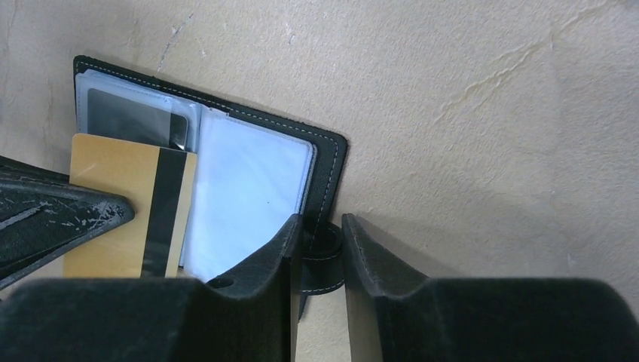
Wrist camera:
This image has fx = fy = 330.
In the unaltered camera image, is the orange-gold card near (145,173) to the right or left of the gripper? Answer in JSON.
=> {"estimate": "left"}
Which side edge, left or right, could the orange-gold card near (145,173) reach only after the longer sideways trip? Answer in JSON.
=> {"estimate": "right"}
